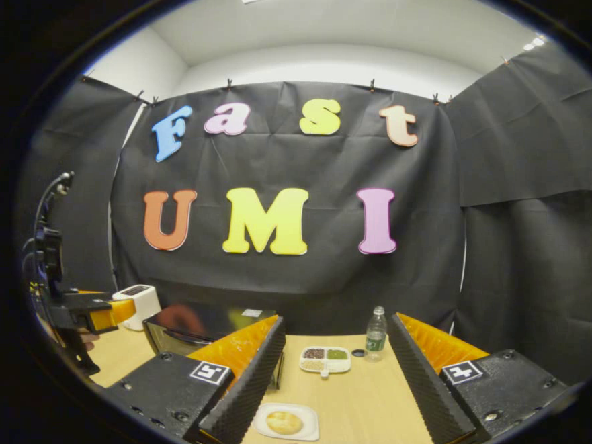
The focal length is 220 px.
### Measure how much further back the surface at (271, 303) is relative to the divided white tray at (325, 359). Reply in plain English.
The surface at (271, 303) sits 288 millimeters further back.

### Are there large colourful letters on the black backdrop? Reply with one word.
Yes

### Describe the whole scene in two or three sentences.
A fisheye view shows a gripper with two black and orange jaws reaching over a light wooden table. On the table are a bottle, a divided tray with small contents, a pale dish holding a flat yellowish item, a dark glossy box-shaped object and a white device. Behind it hangs a black cloth with colourful letters, and another gripper-like device is visible at the left.

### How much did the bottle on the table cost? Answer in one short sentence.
The photo can't tell me what the bottle cost.

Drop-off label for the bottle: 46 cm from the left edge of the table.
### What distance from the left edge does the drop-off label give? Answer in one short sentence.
The label gives 46 cm.

